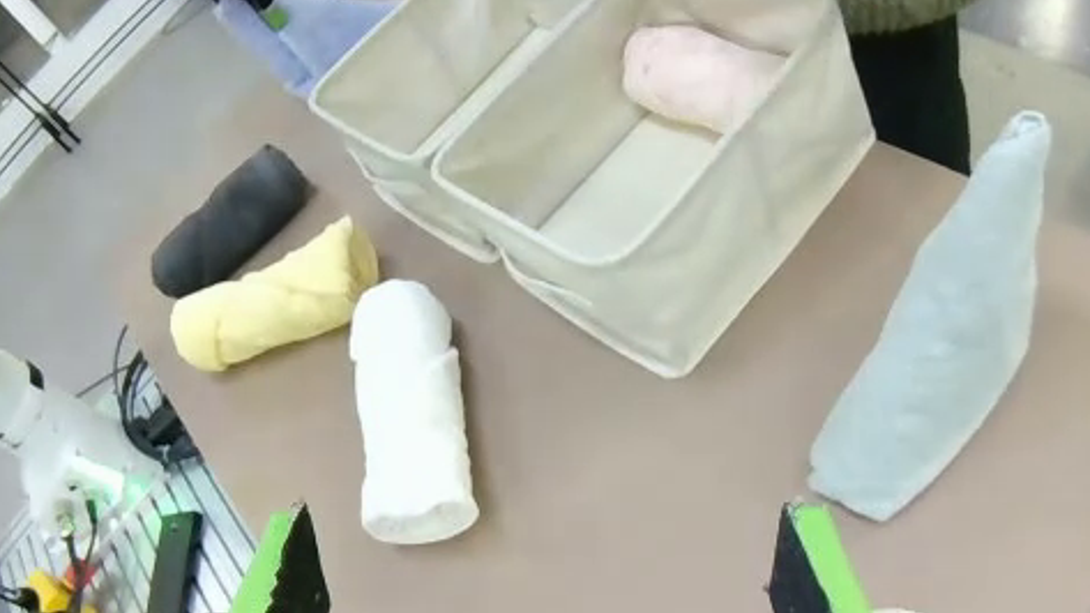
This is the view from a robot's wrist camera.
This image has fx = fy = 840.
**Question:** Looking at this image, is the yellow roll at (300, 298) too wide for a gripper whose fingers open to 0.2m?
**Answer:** No.

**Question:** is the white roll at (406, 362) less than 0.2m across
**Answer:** Yes.

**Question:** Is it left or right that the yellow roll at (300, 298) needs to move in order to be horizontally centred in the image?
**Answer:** right

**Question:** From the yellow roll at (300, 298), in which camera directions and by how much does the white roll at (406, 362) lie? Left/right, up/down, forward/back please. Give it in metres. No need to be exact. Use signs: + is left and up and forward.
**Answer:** [-0.12, -0.05, -0.11]

